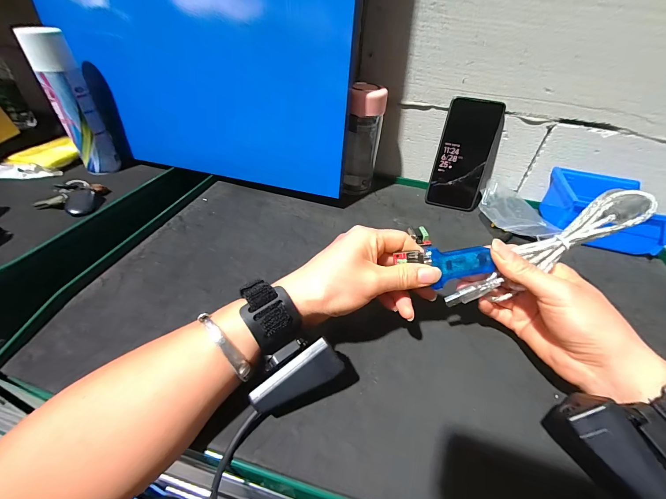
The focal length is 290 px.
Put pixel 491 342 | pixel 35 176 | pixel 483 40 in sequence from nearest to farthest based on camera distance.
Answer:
pixel 491 342 → pixel 483 40 → pixel 35 176

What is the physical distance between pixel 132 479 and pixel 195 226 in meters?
0.293

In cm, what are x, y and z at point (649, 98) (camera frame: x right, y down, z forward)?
(42.2, -20.1, 39.1)

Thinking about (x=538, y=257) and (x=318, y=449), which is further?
(x=538, y=257)

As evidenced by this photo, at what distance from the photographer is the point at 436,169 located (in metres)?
0.472

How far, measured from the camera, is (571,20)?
36.4 cm

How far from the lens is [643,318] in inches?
13.53

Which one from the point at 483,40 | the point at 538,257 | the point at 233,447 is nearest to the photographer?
the point at 233,447

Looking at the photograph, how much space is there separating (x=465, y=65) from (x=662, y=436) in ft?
1.458

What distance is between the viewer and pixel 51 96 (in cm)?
42.8

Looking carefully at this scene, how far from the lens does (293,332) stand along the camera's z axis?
0.713 feet

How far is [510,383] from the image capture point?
0.264m

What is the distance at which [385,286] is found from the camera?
232mm

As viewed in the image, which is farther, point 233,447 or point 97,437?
point 233,447

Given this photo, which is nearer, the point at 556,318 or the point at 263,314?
the point at 263,314

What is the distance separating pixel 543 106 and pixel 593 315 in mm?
351

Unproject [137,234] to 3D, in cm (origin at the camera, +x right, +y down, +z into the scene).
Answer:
(-24.9, -1.9, 37.2)

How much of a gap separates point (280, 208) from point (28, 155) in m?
0.454

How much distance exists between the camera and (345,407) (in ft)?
0.778

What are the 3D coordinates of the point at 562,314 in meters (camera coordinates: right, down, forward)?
(0.173, 0.049, 0.221)

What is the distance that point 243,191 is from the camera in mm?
487

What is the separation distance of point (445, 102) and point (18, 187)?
0.763m

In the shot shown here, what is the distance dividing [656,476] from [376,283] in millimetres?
195
